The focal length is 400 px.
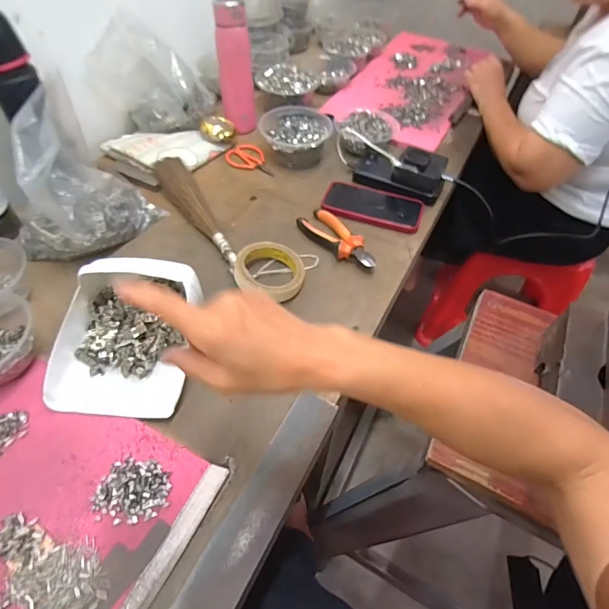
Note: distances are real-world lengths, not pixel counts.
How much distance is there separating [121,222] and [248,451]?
1.258ft

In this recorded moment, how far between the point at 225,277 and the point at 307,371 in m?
0.338

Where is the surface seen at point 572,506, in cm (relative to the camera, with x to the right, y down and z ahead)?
(18.3, 13.8, 27.1)

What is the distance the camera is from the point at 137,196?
0.629 m

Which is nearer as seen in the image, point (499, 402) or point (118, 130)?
point (499, 402)

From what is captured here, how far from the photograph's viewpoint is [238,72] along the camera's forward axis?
73.5cm

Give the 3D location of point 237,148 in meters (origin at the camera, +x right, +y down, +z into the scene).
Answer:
(-0.130, -0.302, 0.770)

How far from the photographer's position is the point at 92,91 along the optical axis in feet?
2.330

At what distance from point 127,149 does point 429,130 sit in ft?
1.946

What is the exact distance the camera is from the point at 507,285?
1.426m

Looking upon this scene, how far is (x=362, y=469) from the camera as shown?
120.0cm

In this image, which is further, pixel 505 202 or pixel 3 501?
pixel 505 202

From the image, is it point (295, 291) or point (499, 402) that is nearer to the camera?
point (499, 402)

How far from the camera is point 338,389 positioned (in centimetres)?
27.3

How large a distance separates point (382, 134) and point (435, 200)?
0.556 ft

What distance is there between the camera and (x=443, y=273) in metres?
1.381

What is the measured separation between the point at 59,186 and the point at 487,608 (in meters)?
1.169

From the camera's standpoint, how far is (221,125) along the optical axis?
762 millimetres

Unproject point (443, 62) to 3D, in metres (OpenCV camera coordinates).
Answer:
(0.357, -0.619, 1.019)

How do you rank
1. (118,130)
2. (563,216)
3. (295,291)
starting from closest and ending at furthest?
(295,291) → (118,130) → (563,216)

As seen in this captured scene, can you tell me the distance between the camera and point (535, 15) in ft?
4.425

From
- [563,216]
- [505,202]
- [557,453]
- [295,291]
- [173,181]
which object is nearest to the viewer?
[557,453]

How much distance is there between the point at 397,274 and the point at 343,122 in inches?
14.66
